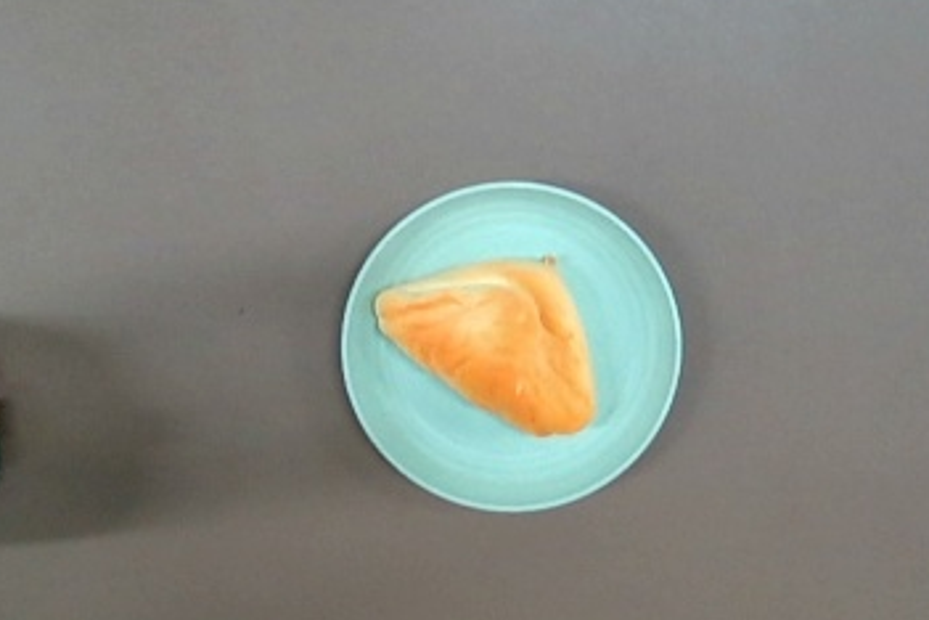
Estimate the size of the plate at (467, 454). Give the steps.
Actual span ≈ 20.3 cm
Edges: (342, 347), (681, 347)
Span in pixels = 681 − 342 = 339 px
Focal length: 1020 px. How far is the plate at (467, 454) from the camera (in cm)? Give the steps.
Distance = focal length × actual span / span in pixels = 1020 × 20.3 / 339 = 61.1 cm
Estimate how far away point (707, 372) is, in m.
0.630
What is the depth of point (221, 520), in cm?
65.6
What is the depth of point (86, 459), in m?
0.646
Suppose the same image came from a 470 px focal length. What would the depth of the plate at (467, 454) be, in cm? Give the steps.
Distance = focal length × actual span / span in pixels = 470 × 20.3 / 339 = 28.1 cm
